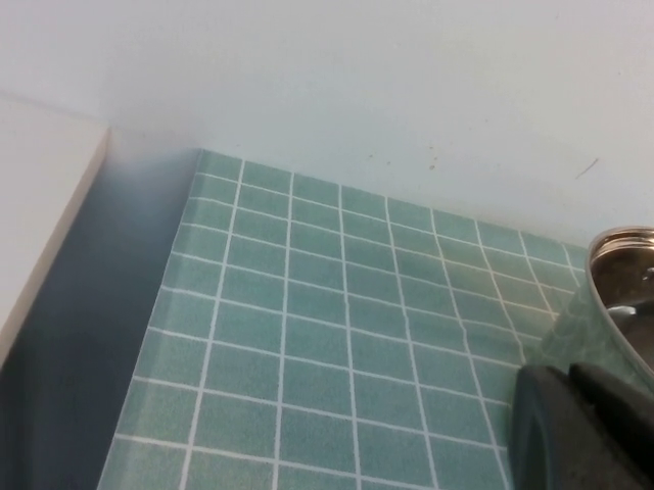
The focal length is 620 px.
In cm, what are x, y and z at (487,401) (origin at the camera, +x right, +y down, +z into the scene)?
(11.5, 10.4, 43.4)

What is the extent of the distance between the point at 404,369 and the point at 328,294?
0.083m

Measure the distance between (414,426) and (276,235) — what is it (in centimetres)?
20.1

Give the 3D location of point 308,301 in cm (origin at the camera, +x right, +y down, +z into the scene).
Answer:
(-1.1, 3.6, 46.0)

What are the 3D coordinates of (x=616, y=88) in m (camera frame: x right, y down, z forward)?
(0.270, -0.153, 0.574)

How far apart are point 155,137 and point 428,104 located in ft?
0.838

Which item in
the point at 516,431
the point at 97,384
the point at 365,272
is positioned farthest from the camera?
the point at 97,384

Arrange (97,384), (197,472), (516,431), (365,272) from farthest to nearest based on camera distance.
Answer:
(97,384), (365,272), (197,472), (516,431)

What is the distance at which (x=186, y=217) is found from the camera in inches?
19.58

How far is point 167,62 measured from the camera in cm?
53.8

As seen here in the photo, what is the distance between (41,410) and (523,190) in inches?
24.31

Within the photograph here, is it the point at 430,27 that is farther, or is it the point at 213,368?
the point at 430,27

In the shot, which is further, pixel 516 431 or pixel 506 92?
pixel 506 92

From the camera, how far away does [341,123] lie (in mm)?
580

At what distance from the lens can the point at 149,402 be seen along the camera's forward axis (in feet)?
1.134

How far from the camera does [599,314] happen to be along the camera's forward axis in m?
0.372

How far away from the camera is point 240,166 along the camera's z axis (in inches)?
23.28

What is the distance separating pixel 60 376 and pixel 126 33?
1.370 feet

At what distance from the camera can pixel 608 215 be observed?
66.1 cm

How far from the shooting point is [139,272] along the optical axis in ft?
2.175

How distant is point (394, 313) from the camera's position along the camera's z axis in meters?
0.481

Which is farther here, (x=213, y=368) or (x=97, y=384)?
(x=97, y=384)

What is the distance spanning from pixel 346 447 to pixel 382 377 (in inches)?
2.72
